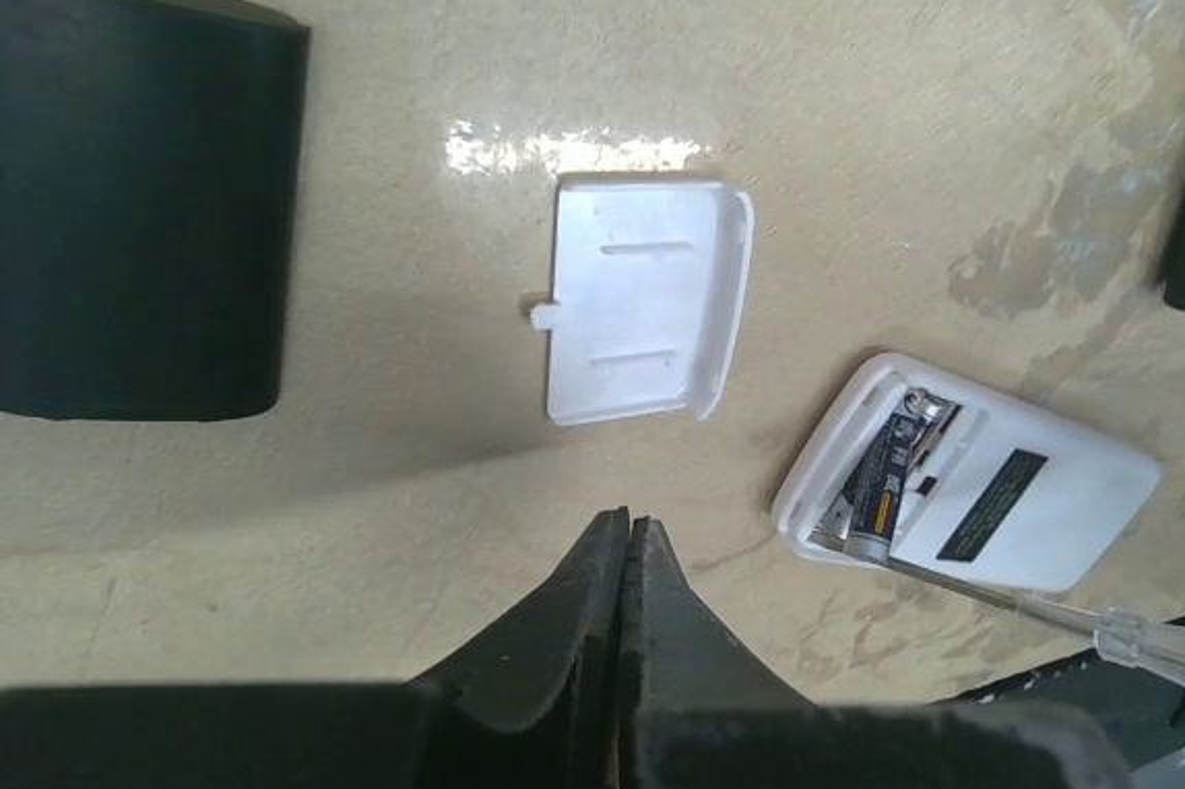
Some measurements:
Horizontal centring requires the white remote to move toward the left.
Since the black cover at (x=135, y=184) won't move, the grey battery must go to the left in the image to meet it.
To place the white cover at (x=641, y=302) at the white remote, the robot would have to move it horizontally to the right in the image.
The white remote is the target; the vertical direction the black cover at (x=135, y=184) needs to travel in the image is down.
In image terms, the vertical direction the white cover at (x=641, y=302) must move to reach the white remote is down.
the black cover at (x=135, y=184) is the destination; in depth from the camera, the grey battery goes closer
